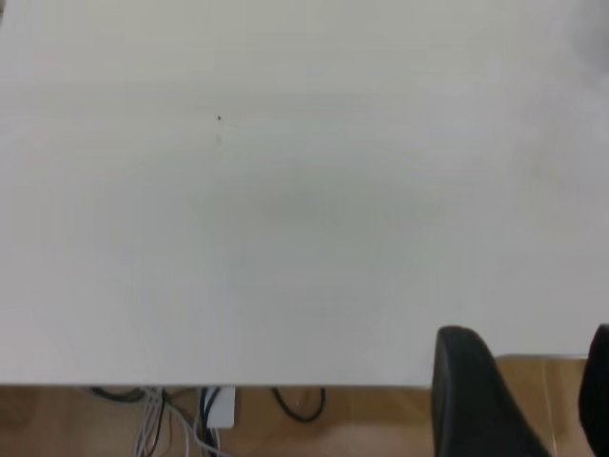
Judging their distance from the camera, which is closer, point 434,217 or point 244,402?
point 434,217

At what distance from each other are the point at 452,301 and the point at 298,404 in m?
0.88

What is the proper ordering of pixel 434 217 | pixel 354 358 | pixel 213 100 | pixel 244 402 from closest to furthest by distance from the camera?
pixel 354 358
pixel 434 217
pixel 213 100
pixel 244 402

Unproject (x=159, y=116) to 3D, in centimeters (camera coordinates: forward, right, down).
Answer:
(52.9, -13.7, -10.7)

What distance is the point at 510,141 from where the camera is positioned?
0.51m

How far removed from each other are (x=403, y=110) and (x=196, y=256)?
0.23 metres

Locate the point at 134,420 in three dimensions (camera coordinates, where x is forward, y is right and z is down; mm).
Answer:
(1377, -413, 434)

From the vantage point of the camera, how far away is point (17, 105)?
53.5cm

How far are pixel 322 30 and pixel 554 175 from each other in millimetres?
249

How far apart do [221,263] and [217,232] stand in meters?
0.03

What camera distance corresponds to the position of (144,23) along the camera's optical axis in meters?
0.56

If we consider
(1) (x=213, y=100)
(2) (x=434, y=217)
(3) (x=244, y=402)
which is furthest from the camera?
(3) (x=244, y=402)

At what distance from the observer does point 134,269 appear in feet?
1.58

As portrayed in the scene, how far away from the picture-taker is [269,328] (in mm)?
464

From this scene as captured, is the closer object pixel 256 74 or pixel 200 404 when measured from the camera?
pixel 256 74

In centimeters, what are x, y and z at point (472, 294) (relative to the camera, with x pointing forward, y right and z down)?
(46.9, 12.9, 4.8)

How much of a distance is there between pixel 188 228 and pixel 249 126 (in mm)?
108

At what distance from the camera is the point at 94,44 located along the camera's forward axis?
1.821 ft

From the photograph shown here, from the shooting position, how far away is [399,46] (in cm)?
54.7

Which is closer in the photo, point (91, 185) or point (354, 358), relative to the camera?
point (354, 358)

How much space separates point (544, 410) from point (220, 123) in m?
0.91

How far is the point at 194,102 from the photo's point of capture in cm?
53.3

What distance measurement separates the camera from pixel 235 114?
0.53 m
